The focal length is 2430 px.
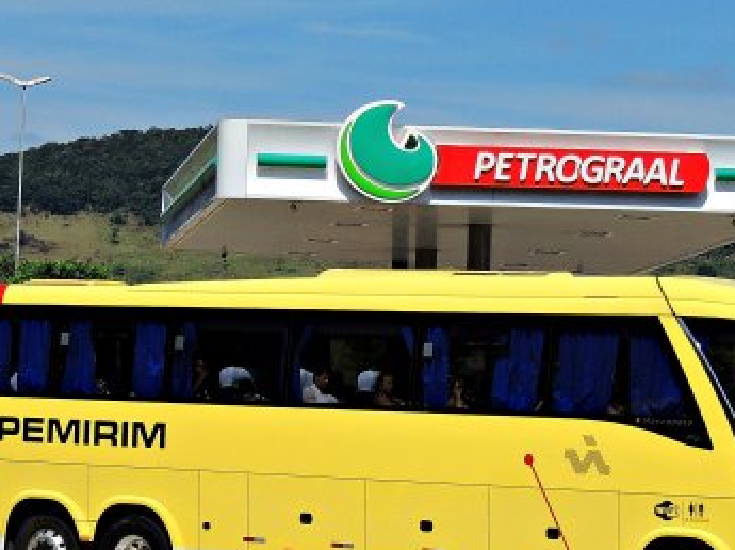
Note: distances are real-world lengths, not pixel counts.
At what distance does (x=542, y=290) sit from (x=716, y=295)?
6.49 ft

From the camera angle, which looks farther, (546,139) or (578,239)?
(578,239)

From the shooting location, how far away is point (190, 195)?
50523 mm

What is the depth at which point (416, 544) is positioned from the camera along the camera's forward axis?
2490cm

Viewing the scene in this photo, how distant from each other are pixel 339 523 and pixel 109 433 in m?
3.03

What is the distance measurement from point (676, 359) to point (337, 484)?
13.1 ft

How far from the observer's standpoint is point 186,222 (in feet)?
171

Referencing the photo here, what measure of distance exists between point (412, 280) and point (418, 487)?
2.18 meters

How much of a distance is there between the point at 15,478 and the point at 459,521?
552 cm

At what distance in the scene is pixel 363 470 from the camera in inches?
995

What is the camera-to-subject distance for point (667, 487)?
2356cm

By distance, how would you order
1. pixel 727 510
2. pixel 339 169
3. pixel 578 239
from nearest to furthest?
pixel 727 510 → pixel 339 169 → pixel 578 239

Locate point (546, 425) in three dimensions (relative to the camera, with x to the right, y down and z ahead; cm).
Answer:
(180, 151, 2437)

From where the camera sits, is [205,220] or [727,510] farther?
[205,220]

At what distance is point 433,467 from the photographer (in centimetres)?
2488

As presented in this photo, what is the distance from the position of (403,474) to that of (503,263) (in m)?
38.9

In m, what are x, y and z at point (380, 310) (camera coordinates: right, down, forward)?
(0.13, 0.37, 25.49)

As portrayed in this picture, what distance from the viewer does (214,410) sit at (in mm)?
26239

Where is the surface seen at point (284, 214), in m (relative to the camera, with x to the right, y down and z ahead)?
(-1.65, -1.21, 48.33)

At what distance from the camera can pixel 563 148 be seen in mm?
45210

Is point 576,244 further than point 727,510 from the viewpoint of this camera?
Yes

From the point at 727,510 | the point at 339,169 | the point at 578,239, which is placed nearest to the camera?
the point at 727,510

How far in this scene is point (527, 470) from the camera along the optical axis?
959 inches
